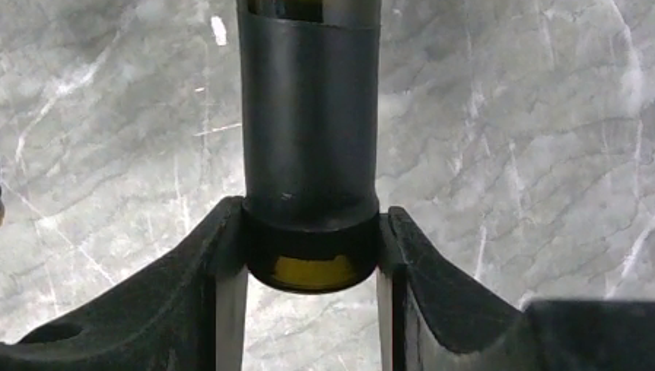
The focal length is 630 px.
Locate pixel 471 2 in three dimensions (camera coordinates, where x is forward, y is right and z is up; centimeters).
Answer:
(17.0, 4.0, 5.0)

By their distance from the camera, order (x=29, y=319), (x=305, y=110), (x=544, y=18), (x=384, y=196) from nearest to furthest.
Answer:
(x=305, y=110), (x=544, y=18), (x=384, y=196), (x=29, y=319)

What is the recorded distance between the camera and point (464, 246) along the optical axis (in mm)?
199

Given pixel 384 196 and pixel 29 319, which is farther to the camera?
pixel 29 319

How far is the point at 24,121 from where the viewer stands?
7.42 inches

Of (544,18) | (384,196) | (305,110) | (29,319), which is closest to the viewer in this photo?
(305,110)

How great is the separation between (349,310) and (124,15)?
114 mm

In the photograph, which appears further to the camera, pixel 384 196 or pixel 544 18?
pixel 384 196

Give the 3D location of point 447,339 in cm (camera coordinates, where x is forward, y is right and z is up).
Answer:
(6.9, 1.3, -1.6)

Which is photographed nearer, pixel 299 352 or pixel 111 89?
pixel 111 89

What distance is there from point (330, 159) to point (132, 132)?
8.8cm

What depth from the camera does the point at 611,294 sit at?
0.204 m

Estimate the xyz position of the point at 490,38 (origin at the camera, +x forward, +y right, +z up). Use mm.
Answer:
(173, 46, 41)

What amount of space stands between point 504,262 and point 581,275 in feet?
0.084

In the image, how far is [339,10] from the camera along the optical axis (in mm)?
114

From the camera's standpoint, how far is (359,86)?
12.1 centimetres

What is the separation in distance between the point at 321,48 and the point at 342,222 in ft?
0.117

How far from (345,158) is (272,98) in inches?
0.73

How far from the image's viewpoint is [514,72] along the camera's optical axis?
17.7cm

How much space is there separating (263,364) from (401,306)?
127mm

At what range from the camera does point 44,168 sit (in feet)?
0.637

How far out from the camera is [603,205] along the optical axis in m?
0.192

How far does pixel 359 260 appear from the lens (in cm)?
13.4
